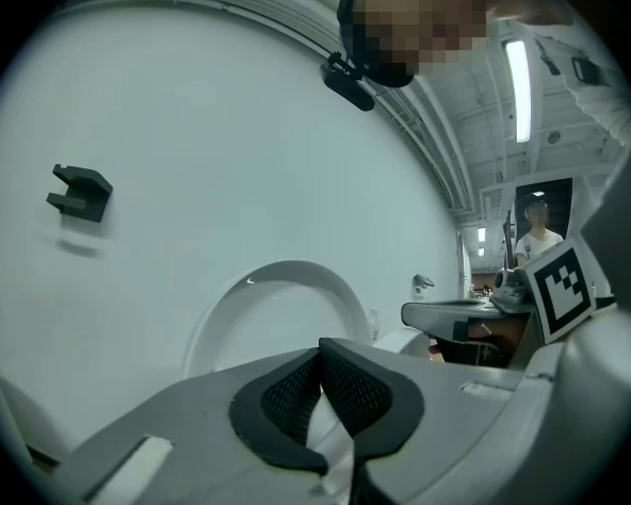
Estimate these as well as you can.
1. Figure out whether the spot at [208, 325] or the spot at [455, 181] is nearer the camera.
The spot at [208, 325] is nearer.
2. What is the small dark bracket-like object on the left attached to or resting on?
It is on the large plain white surface.
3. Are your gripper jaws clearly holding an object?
No, the black jaws meet at their tips and no object is clearly held between them.
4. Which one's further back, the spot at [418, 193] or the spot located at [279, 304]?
It would be the spot at [418, 193].
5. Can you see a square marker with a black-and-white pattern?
Yes, a black-and-white patterned square marker is in view.
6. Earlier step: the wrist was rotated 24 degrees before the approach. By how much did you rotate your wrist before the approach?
24 degrees
